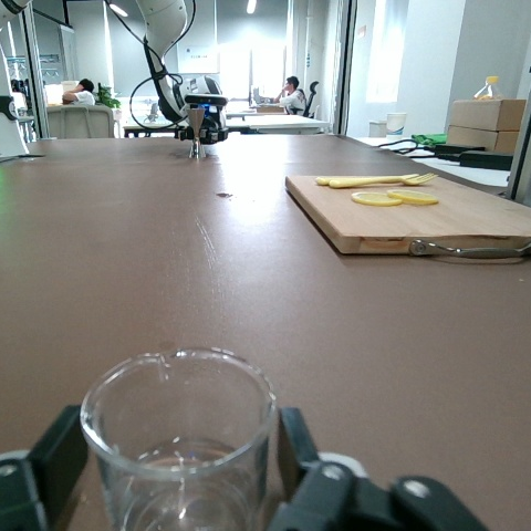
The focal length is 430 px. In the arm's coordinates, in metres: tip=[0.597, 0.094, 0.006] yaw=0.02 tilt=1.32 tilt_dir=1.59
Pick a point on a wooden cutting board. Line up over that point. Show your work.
Wooden cutting board: pixel (470, 218)
Where the gripper would land: (185, 423)
Error right in the image ≈ 0.273 m
Error up in the image ≈ 0.281 m
Image right, in the arm's axes = (cos(yaw), sin(yaw)) = (cos(0.02), sin(0.02)) = (1.000, 0.020)
Image up, in the arm's axes = (-sin(yaw), cos(yaw)) = (-0.020, 1.000)
Move = error right × image right + error up × image up = 0.273 × (1.000, 0.020) + 0.281 × (-0.020, 1.000) = (0.267, 0.286) m
Goal = tip + move = (0.597, 0.094) + (0.267, 0.286) = (0.864, 0.380) m
Distance to move = √(0.267² + 0.286²) = 0.391 m
Lined up already (within 0.02 m)? 0.391 ≥ 0.02, so no
